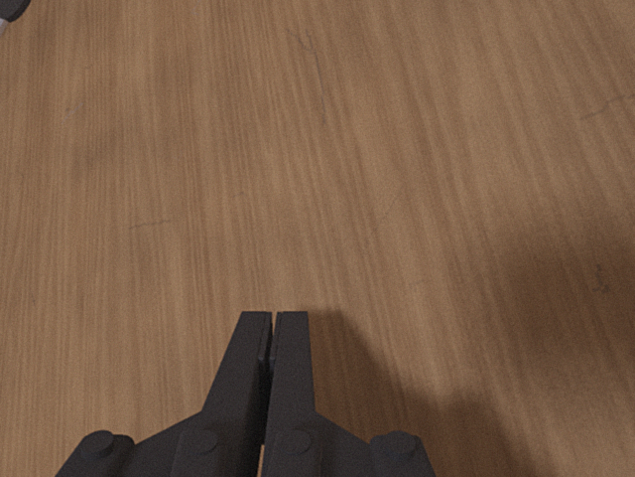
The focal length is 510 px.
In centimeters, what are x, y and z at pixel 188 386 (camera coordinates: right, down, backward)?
(-3.8, 4.4, -15.2)

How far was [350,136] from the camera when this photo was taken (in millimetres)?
146

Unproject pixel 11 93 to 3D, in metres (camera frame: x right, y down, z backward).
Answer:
(-0.152, -0.072, -0.254)

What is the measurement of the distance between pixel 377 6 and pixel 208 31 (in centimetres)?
6.9

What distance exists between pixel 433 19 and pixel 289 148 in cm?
5.5

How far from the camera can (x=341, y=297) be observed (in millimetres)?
134

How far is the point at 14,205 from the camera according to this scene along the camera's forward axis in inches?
8.87

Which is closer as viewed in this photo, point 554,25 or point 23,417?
point 554,25

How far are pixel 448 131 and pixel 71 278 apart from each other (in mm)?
146

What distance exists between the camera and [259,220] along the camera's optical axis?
0.155 meters

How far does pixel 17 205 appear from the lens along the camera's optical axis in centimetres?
22.4

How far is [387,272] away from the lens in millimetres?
130

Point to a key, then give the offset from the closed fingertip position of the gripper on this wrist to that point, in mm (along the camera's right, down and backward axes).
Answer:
(11,11), offset (-153, -147, -151)

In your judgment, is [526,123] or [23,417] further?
[23,417]

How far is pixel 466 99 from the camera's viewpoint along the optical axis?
0.431 feet

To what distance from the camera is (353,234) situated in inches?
5.41

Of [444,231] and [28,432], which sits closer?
[444,231]

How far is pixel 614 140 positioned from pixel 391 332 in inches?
2.60
